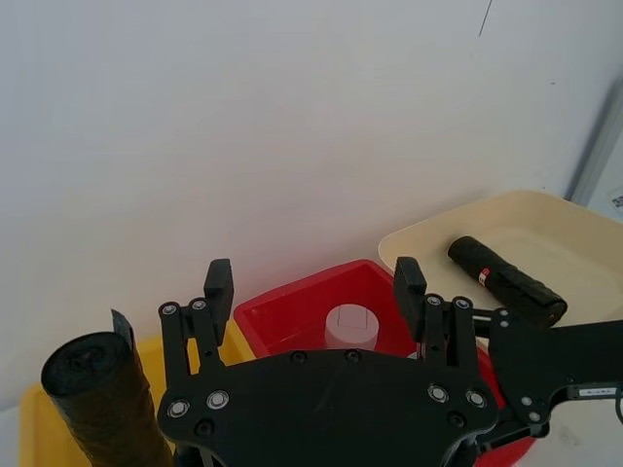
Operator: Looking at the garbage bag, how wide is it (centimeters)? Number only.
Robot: 5.2
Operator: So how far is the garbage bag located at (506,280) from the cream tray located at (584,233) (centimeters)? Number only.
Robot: 22.4
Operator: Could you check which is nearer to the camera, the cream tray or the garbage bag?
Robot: garbage bag
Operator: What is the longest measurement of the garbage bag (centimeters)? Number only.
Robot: 17.5
